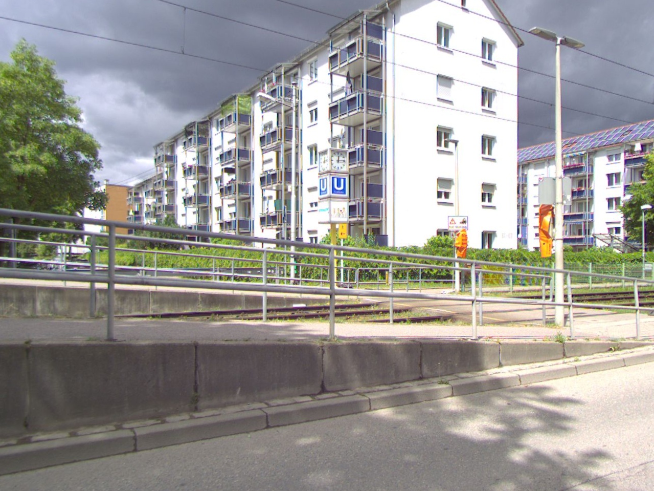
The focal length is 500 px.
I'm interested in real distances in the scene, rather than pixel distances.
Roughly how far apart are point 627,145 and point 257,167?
43.2 metres

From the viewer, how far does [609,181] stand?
59.4 m

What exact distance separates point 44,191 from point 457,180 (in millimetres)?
26050

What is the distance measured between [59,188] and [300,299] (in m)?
21.9

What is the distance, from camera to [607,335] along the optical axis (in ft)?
23.6

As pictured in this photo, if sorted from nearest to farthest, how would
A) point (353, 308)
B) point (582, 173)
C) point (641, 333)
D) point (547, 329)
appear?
point (547, 329)
point (641, 333)
point (353, 308)
point (582, 173)

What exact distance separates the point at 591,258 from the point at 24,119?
106ft

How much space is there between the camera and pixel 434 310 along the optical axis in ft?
39.1

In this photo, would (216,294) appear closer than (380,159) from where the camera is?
Yes

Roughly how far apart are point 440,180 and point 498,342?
23.3 meters

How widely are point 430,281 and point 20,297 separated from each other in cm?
1478

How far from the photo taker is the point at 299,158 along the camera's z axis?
34.9 m

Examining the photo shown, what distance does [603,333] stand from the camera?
24.3ft

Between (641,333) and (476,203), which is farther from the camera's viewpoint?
(476,203)

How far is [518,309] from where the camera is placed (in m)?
11.8

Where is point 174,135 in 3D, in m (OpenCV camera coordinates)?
(-17.74, -12.21, 58.58)

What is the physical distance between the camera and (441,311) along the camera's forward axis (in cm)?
1147

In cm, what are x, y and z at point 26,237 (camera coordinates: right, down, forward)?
(-2287, -60, 3847)

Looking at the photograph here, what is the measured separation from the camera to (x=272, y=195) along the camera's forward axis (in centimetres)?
3826

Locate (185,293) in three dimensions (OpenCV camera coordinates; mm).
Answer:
(-3563, 1163, 12687)

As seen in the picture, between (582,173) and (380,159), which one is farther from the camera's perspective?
(582,173)

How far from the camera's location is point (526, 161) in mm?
69629

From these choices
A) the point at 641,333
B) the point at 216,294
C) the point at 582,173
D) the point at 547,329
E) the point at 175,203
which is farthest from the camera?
the point at 582,173
